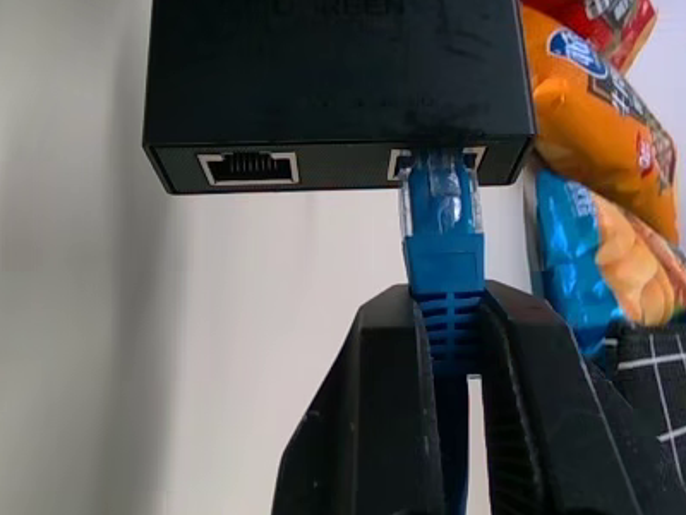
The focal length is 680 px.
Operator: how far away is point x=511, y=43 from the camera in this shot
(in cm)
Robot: 11.0 cm
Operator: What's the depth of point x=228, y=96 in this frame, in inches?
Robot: 4.1 in
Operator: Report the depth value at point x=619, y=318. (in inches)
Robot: 15.3 in
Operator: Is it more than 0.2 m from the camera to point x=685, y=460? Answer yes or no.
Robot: Yes
